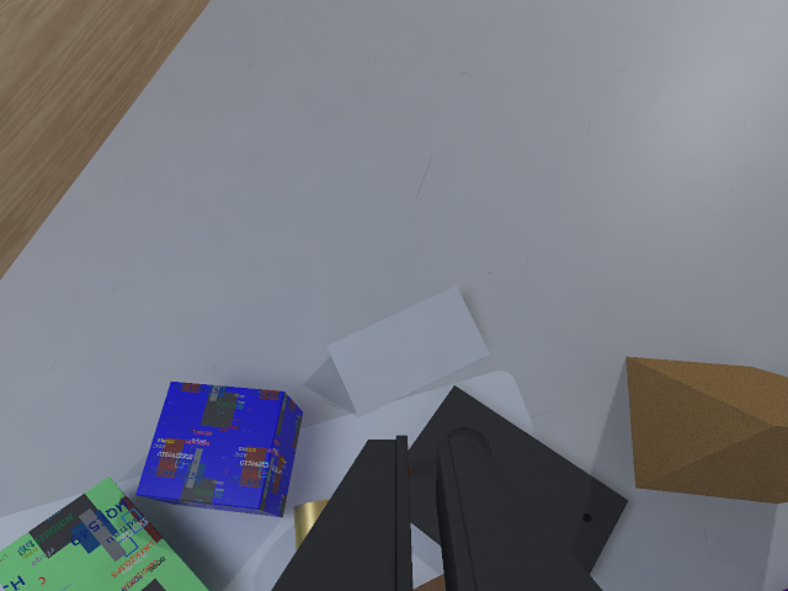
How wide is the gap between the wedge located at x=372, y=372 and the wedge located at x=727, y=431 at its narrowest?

About 0.103 m.

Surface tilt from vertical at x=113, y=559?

About 65 degrees.

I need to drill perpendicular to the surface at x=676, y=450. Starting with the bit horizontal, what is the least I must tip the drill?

About 0 degrees.

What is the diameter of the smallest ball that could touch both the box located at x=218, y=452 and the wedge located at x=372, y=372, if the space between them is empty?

About 0.037 m.

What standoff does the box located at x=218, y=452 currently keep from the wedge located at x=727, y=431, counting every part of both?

About 0.244 m.

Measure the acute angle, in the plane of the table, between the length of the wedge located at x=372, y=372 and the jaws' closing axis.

About 25 degrees.

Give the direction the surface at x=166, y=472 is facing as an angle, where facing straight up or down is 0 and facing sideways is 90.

About 0 degrees.

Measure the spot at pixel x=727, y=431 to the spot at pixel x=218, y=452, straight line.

About 0.292 m.

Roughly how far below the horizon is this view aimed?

About 62 degrees.

